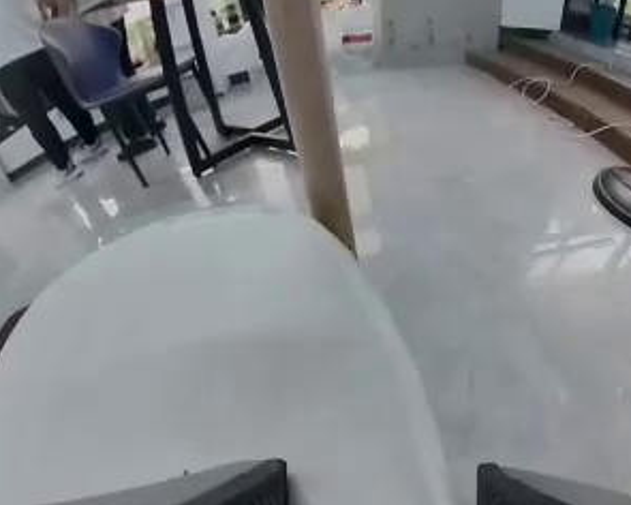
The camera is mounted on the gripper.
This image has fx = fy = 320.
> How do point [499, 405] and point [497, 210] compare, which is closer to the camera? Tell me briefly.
Point [499, 405], it seems.
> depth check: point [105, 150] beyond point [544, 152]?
yes
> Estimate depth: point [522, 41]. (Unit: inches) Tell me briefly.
It's roughly 82.0 inches from the lens.
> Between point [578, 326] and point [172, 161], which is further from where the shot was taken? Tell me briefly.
That would be point [172, 161].
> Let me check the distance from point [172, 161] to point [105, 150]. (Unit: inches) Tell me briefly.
It's about 41.6 inches.
